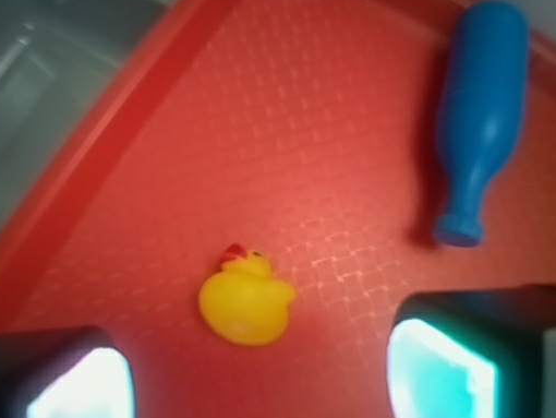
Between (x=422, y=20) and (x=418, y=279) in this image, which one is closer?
(x=418, y=279)

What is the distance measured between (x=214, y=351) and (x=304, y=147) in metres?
0.092

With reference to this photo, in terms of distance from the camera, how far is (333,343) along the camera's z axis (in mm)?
138

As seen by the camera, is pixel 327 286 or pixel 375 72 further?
pixel 375 72

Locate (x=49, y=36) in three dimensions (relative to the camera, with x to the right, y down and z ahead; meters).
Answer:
(-0.117, -0.089, 0.174)

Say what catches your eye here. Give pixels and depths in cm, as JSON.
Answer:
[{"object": "red tray", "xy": [293, 119], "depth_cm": 16.1}, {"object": "blue bowling pin", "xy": [484, 119], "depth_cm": 13.5}, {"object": "yellow duck", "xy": [246, 301], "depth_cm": 11.6}]

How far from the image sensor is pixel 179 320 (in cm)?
13.6

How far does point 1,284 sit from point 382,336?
0.484 feet

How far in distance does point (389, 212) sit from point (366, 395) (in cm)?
7.4

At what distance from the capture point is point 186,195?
0.148 meters

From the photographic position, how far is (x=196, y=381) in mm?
131

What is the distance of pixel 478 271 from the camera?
0.150m

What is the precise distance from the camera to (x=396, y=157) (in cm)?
16.0

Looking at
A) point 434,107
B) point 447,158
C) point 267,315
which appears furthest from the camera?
point 434,107

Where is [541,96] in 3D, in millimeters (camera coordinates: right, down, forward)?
(131, -56, 175)

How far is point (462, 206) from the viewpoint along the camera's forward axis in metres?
0.130

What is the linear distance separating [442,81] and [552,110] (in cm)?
5.9

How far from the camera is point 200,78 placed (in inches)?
6.40
